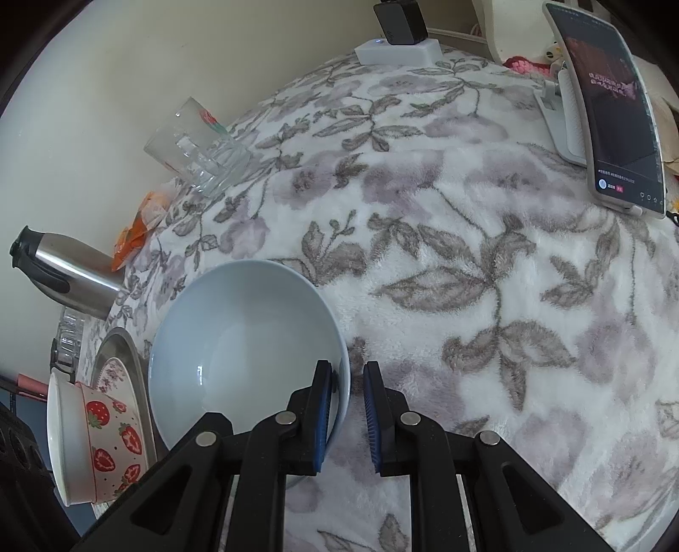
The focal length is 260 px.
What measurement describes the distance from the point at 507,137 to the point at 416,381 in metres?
0.182

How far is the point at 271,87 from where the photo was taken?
354mm

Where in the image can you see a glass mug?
(195, 156)

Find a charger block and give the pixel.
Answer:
(399, 38)

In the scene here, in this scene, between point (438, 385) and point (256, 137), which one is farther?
point (256, 137)

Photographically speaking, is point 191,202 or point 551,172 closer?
point 551,172

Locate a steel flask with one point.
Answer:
(63,271)

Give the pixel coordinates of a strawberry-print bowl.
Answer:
(98, 442)

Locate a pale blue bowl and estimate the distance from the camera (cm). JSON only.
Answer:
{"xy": [246, 339], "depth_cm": 14.5}

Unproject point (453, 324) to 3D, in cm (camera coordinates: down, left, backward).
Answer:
(1.2, -5.5, -12.2)

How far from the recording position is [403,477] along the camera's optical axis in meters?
0.107

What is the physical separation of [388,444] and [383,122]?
0.235m

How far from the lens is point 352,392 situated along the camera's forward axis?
0.133m

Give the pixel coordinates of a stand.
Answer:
(574, 120)

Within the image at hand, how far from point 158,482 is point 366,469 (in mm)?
104

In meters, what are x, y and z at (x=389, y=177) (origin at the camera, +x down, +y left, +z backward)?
(-0.085, -0.032, -0.166)

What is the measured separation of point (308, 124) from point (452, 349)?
260mm

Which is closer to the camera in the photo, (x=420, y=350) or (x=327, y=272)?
(x=420, y=350)

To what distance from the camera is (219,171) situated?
240mm

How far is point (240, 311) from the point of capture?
144 millimetres

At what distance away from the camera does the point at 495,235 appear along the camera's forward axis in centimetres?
12.5

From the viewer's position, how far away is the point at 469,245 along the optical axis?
129mm

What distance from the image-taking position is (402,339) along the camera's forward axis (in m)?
0.131
